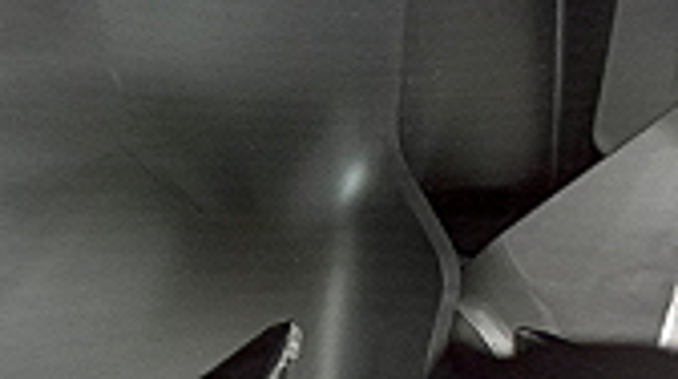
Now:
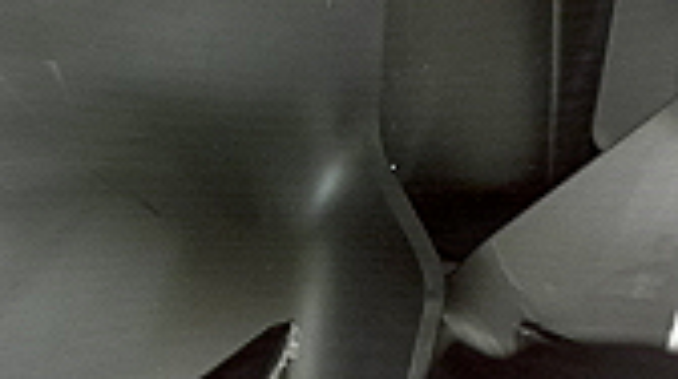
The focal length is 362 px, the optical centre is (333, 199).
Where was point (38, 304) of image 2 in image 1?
[83, 291]
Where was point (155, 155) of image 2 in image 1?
[192, 152]
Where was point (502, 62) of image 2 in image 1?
[510, 67]
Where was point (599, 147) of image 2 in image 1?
[599, 149]
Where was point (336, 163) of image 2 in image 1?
[359, 162]
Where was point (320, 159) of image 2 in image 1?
[343, 158]
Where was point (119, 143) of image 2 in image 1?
[160, 140]
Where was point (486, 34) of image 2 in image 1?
[495, 40]
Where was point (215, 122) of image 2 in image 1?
[248, 122]
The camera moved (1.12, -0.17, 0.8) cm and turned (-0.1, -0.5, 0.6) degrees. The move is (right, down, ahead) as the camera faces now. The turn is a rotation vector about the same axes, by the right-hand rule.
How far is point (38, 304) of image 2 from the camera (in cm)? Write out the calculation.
In image 1: (83, 291)
Lens distortion: small
Without the rotation = (83, 291) rotated by (0.1, 0.5, -0.6) degrees = (89, 292)
Disparity in x = 89 − 38 = 51 px
Pixels from centre = 89 − 333 = -244 px
Depth = (focal length × move right − pixels from centre × move ahead) ÷ disparity = (362 × 1.12 − (-244) × 0.8) ÷ 51 = (405.44 − (-195.2)) ÷ 51 = 600.64 ÷ 51 = 11.8 cm
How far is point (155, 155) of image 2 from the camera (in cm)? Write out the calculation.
In image 1: (192, 152)
Lens distortion: small
Without the rotation = (192, 152) rotated by (0.1, 0.5, -0.6) degrees = (195, 153)
Disparity in x = 195 − 155 = 40 px
Pixels from centre = 195 − 333 = -138 px
Depth = (focal length × move right − pixels from centre × move ahead) ÷ disparity = (362 × 1.12 − (-138) × 0.8) ÷ 40 = (405.44 − (-110.4)) ÷ 40 = 515.84 ÷ 40 = 12.9 cm
